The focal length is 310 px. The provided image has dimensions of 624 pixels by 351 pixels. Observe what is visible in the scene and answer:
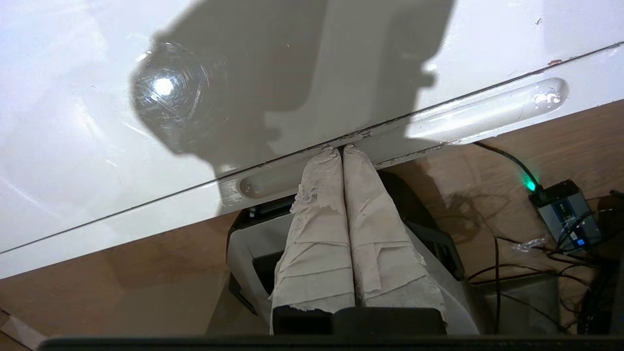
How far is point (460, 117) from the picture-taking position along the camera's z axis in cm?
25.2

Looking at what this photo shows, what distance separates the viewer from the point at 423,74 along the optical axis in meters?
0.224

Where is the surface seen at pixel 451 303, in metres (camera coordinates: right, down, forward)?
(0.298, 0.274, 0.676)

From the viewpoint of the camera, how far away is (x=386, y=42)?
207 millimetres

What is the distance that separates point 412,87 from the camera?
229 millimetres

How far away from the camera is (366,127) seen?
237 mm

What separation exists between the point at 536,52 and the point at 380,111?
112mm

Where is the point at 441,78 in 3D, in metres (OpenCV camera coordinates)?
(0.092, -0.072, 0.226)

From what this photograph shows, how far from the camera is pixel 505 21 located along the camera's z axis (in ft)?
0.688

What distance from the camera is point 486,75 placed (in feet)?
0.736

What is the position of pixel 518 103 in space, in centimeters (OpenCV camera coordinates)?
(16.0, -5.8, 24.3)

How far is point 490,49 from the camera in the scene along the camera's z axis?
213 millimetres

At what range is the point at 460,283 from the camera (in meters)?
0.707
